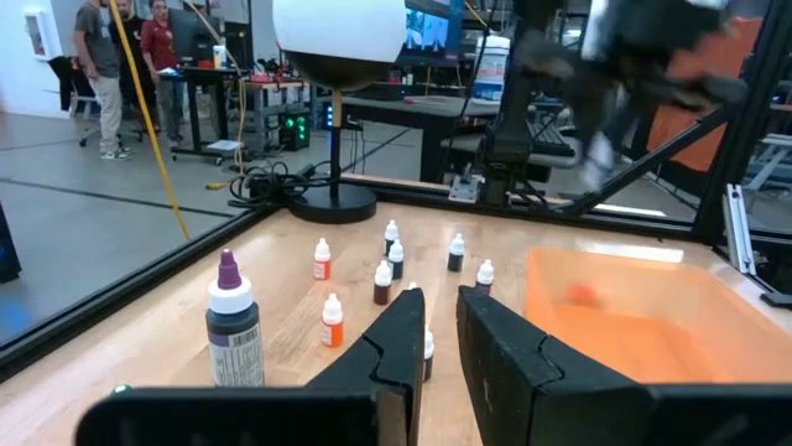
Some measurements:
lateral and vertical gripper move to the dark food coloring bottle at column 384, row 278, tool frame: left: 0.03 m / down: 0.14 m
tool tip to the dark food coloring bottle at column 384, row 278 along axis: 0.28 m
